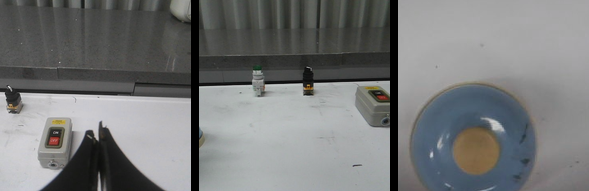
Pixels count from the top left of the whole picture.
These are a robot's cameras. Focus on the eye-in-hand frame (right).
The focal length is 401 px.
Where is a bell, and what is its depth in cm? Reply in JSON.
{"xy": [475, 145], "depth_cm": 16.8}
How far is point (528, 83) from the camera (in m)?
0.211
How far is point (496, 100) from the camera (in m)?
0.177
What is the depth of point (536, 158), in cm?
20.9
